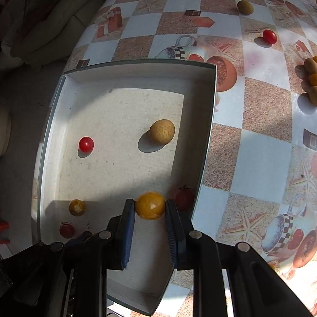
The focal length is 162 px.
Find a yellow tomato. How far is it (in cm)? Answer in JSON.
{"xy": [150, 205], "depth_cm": 11.3}
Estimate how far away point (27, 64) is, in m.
1.383
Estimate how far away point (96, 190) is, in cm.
19.5
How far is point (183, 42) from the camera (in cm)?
17.0
